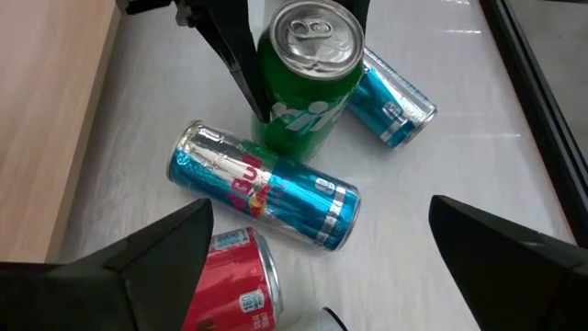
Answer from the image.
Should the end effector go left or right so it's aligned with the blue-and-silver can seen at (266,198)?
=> Hmm, left.
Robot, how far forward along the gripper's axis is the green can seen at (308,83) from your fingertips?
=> 0.071 metres in the pointing direction.
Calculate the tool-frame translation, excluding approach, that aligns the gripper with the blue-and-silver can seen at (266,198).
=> Move 0.028 metres to the left and 0.037 metres down.
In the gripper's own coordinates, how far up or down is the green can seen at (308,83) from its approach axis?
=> About 0.041 metres up.
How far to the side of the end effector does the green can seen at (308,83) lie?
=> My estimate is 0.002 metres to the left.
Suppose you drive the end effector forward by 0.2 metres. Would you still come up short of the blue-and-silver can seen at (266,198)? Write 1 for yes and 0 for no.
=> 0
